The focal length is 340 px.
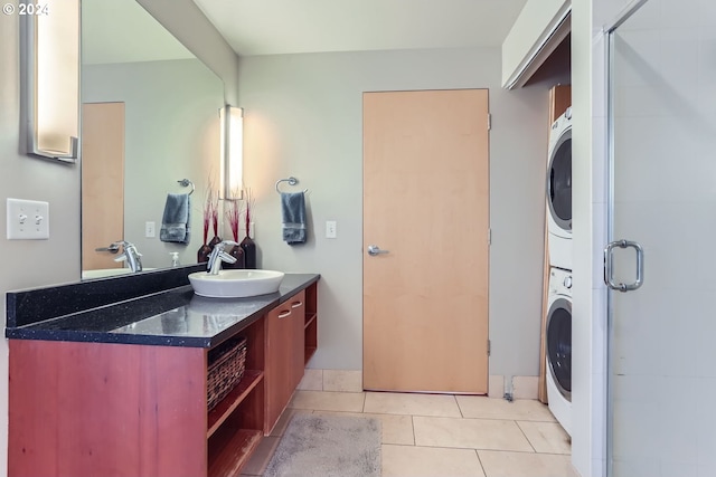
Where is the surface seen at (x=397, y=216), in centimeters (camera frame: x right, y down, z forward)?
(27, -15, 227)

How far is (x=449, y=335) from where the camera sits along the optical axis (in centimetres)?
225

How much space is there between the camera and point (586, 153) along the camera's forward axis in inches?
53.9

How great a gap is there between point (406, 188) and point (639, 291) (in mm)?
1326

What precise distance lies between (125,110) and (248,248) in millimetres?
1072

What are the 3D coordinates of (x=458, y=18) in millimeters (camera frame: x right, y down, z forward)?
(577, -1269, 1943)

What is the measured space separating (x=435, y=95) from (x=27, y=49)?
1.98 metres

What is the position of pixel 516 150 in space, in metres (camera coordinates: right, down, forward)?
(1.03, -0.58, 2.20)

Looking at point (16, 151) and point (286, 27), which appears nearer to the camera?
point (16, 151)

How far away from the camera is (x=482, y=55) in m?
2.22

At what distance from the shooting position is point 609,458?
4.45 ft

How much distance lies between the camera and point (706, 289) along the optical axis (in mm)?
1395

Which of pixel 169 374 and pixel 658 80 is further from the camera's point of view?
pixel 658 80

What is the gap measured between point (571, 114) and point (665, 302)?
3.10 feet

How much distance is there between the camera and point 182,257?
5.90ft

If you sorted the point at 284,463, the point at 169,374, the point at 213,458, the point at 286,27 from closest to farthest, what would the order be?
the point at 169,374 → the point at 213,458 → the point at 284,463 → the point at 286,27

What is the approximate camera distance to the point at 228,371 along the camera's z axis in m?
1.20

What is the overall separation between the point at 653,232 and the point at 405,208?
1.27 meters

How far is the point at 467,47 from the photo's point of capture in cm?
222

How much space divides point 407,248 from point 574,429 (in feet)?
4.14

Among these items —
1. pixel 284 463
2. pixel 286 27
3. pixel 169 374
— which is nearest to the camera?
pixel 169 374

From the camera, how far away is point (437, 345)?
2.26m

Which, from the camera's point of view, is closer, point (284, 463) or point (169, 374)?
point (169, 374)
